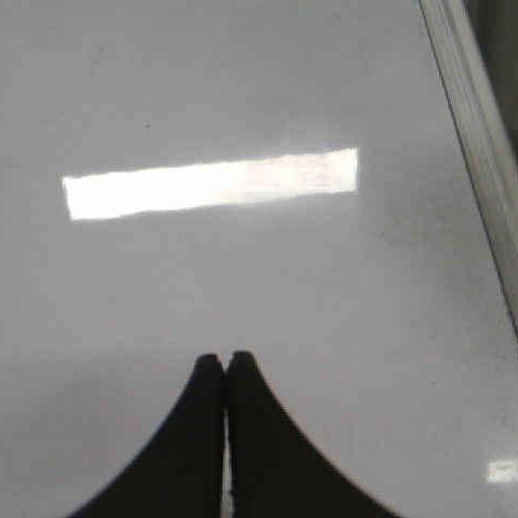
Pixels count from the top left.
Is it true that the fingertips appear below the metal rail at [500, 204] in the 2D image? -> yes
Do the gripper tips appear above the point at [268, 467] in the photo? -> yes
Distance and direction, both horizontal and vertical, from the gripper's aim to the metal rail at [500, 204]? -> right by 4.3 inches; up by 0.5 inches
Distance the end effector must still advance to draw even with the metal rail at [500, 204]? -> approximately 4.0 inches
